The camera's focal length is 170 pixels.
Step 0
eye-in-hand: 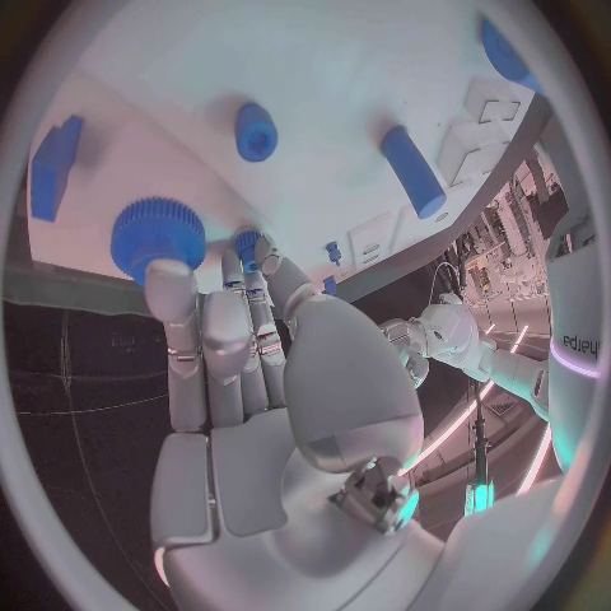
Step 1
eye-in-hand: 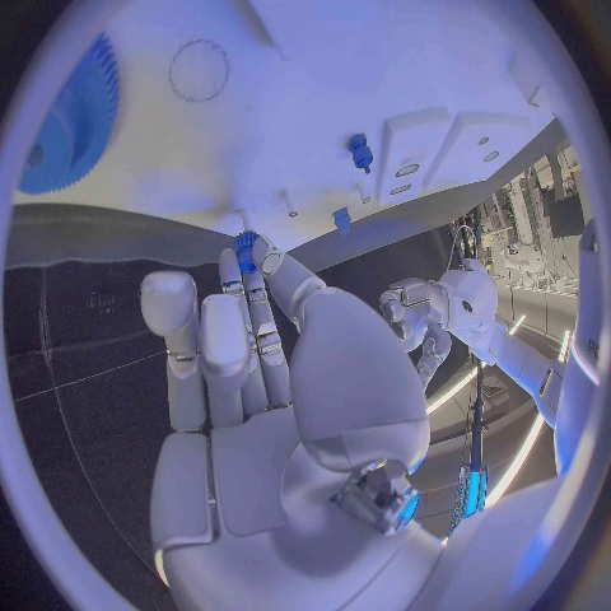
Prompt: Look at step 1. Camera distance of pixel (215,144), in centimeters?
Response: Approx. 6.9 cm

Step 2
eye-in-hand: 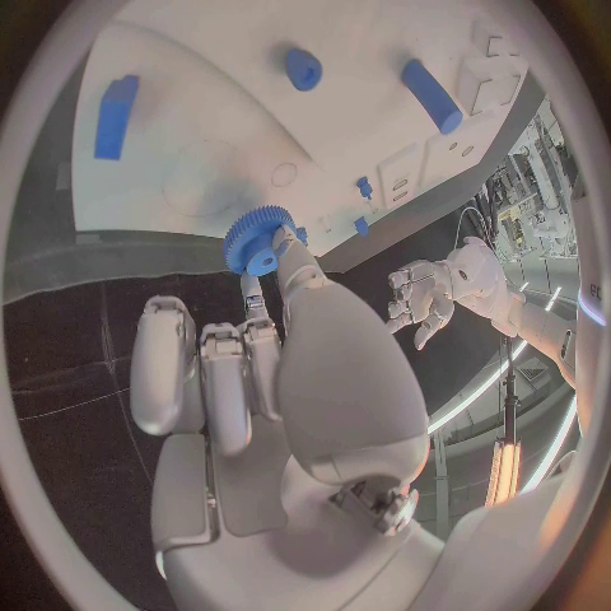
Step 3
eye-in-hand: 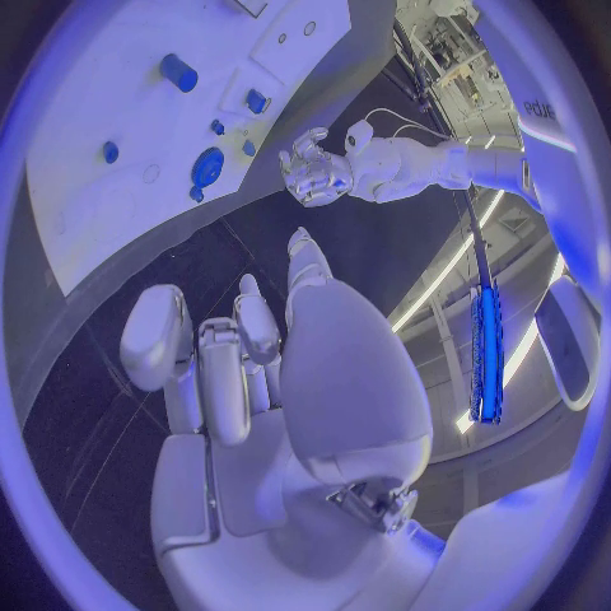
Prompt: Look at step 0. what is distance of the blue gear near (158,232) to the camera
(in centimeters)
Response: Approx. 6.9 cm

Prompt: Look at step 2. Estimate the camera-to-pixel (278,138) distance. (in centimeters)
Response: Approx. 9.2 cm

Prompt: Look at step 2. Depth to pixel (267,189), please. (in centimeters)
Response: Approx. 13.4 cm

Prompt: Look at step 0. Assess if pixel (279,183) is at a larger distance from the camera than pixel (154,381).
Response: Nope

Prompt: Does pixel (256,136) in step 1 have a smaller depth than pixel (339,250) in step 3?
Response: Yep

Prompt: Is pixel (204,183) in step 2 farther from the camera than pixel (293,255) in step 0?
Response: Nope

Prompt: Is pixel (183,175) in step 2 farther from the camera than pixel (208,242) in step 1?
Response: Nope

